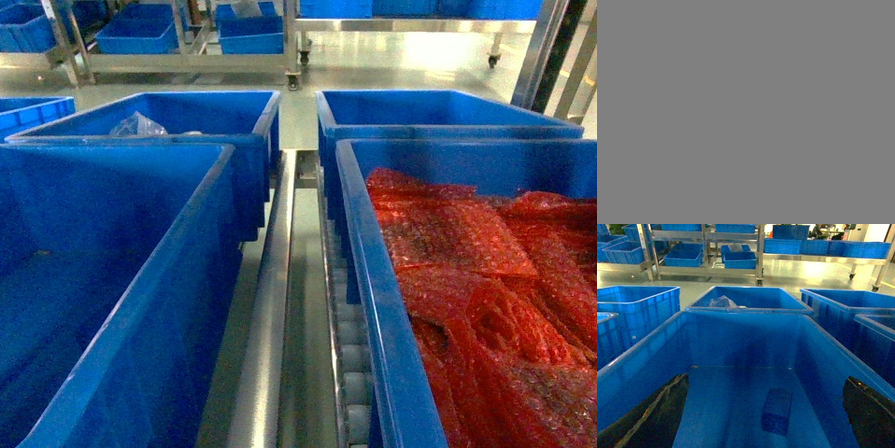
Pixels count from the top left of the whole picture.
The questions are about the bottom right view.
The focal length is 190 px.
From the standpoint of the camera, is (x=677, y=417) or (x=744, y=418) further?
(x=744, y=418)

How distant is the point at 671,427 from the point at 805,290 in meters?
0.88

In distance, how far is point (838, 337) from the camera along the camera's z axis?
56.5 centimetres

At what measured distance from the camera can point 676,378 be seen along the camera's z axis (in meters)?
0.09

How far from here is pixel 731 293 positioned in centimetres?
92.4

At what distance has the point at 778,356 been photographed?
1.687ft

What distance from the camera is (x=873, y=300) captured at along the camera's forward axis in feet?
2.91

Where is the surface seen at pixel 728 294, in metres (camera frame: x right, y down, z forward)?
(-0.109, -0.226, 0.927)

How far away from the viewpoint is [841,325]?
21.57 inches

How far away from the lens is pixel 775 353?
1.678ft

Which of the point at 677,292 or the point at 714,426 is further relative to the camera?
the point at 677,292

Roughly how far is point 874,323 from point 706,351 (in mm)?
412

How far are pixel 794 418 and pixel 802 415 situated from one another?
19mm

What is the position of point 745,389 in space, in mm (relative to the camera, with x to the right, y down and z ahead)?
(-11, 115, 442)

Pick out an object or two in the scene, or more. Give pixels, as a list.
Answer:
- large blue plastic bin [737,341]

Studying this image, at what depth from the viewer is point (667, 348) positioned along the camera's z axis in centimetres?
36.5

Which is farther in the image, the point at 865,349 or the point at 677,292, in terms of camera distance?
the point at 677,292

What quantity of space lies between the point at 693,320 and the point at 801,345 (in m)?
0.27
